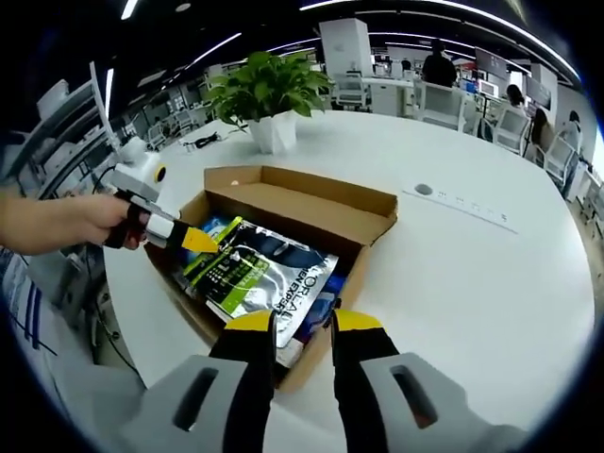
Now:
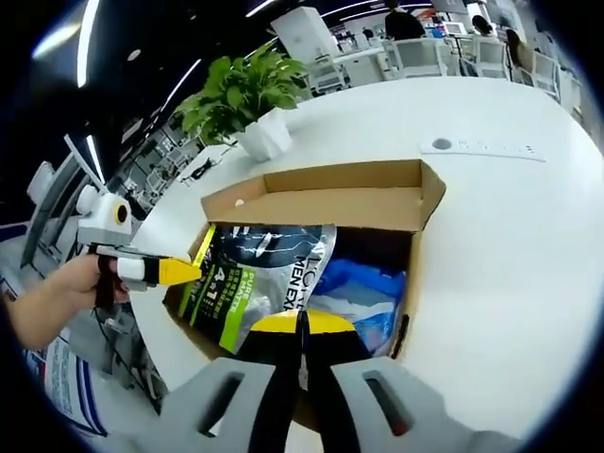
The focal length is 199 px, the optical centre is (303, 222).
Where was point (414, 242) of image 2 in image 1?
[361, 254]
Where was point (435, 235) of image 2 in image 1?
[386, 257]
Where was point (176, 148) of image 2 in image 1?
[186, 110]
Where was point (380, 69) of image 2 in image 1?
[403, 102]
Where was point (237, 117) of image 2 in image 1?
[257, 107]
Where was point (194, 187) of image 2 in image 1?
[195, 154]
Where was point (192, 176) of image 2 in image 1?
[196, 143]
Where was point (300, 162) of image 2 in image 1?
[297, 165]
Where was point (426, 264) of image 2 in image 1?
[372, 279]
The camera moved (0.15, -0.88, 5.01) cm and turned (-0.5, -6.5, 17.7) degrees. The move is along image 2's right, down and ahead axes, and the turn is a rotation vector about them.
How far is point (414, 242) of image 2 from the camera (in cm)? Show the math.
Match in image 1: (361, 254)
Lens distortion: too large to triangulate
Depth by eye ≈ 12.6 cm
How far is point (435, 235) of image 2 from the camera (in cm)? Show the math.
Match in image 1: (386, 257)
Lens distortion: too large to triangulate
Depth by eye ≈ 20.5 cm
